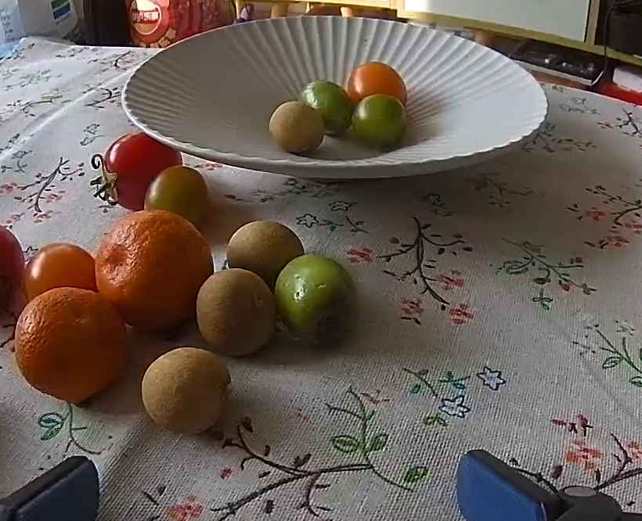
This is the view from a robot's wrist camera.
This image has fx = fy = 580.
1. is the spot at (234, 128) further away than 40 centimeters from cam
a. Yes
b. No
b
